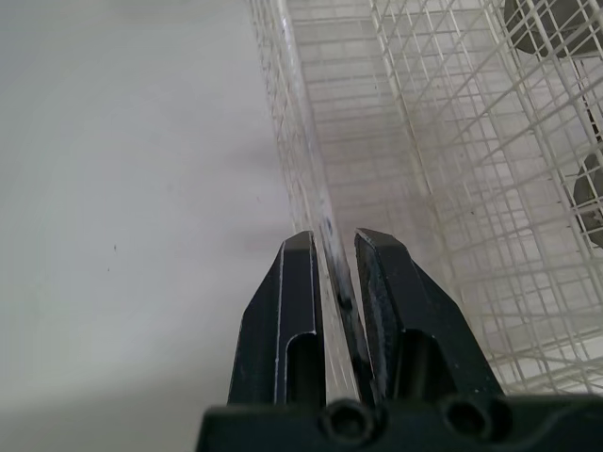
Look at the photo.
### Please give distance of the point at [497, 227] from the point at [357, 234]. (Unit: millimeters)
Best guess: 138 millimeters.

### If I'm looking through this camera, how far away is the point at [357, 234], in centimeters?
Maybe 9.2 centimeters.

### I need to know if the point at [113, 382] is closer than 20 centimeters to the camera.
yes

